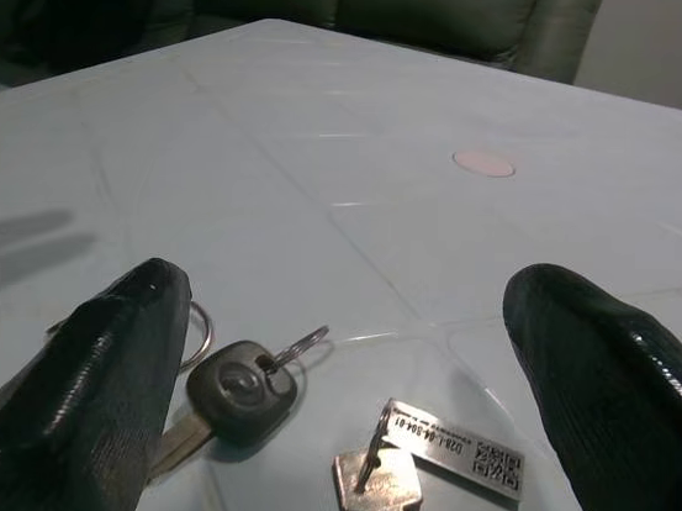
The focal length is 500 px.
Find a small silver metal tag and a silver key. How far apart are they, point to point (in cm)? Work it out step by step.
Small silver metal tag: pixel (460, 452), depth ≈ 16.3 cm
Silver key: pixel (392, 490), depth ≈ 14.9 cm
Difference across the image ≈ 2.5 cm
Depth difference = 16.3 − 14.9 = 1.4 cm
Straight-line distance = √(difference across the image² + depth difference²) = √(2.5² + 1.4²) = 2.9 cm
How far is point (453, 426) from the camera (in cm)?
17.0
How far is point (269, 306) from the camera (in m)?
0.21
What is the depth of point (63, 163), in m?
0.30
